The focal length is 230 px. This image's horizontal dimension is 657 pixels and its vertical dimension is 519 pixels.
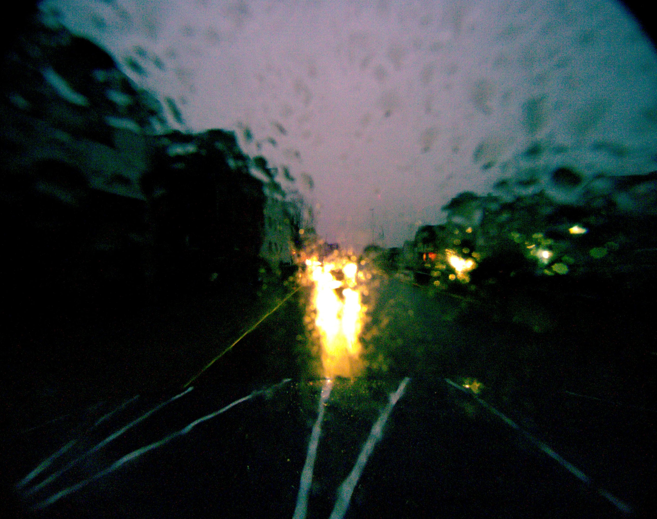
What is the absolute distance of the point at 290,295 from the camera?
38.4 feet

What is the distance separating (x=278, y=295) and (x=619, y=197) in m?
26.2

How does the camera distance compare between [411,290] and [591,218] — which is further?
[591,218]

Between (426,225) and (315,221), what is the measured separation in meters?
66.7

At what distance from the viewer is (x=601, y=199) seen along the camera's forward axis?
17419mm

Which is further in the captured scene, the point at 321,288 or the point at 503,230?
the point at 503,230

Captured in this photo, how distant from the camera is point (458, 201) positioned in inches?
1687

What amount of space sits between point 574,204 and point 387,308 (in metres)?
25.3

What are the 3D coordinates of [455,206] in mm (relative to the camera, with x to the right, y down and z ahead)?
(23614, -10397, 43474)

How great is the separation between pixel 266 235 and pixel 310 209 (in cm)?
513

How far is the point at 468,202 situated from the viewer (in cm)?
4212

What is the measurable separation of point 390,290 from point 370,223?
2099 cm

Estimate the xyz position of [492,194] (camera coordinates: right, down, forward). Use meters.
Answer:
(29.75, -12.33, 42.17)

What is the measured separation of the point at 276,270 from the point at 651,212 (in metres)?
30.3

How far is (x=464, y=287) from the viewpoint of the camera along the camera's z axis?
909 cm

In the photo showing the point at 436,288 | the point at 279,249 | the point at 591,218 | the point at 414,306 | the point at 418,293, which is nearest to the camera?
the point at 414,306

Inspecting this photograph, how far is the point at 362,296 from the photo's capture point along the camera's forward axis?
10417 mm

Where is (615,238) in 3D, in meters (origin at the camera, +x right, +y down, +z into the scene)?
(22.18, -1.83, 17.93)

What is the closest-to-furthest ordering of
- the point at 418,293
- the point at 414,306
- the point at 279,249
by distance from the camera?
the point at 414,306 < the point at 418,293 < the point at 279,249

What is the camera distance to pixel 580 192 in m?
20.1

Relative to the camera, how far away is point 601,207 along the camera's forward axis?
1752 centimetres

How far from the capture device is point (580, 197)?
20.5 metres

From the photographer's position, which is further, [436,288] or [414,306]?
[436,288]
